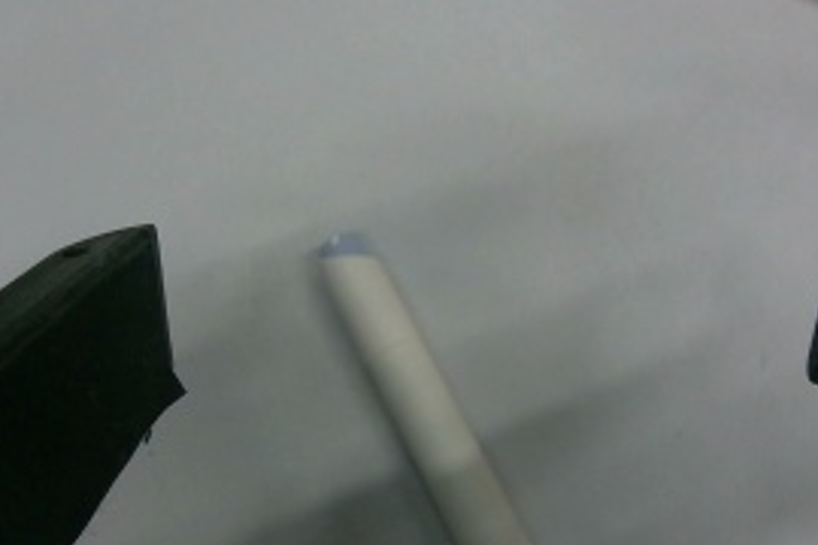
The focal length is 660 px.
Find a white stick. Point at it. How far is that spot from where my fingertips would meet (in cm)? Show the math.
Where the fingertips would meet: pixel (483, 273), depth: about 11.4 cm
White stick: pixel (422, 410), depth: about 13.7 cm
Forward = object depth - fingertip depth = 13.7 - 11.4 = 2.3 cm
Right of the fingertips: about -1.1 cm
Down from the fingertips: about 3.0 cm
Straight-line distance = sqrt(forward^2 + right^2 + down^2) = sqrt(2.3^2 + (-1.1)^2 + 3.0^2) = 3.9 cm
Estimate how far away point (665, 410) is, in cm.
13.7
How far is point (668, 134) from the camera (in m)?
0.162
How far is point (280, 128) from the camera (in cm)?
16.8
